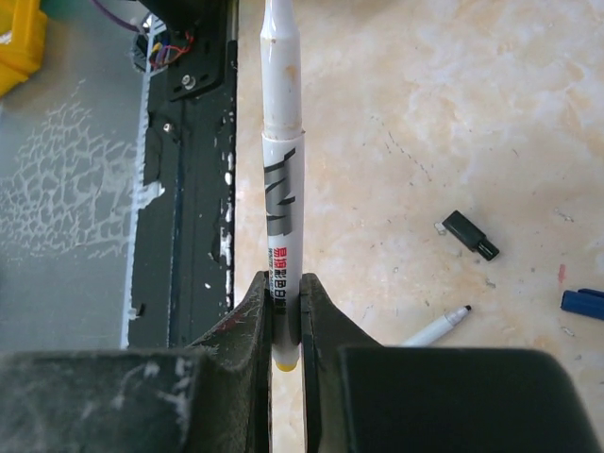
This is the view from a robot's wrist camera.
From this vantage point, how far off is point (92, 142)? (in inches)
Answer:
Measured from the camera, point (92, 142) is 17.3 inches away.
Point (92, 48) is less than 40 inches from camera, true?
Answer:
Yes
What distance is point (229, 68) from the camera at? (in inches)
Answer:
From where the picture was taken, point (229, 68) is about 14.1 inches away.
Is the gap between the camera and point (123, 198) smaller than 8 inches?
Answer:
No
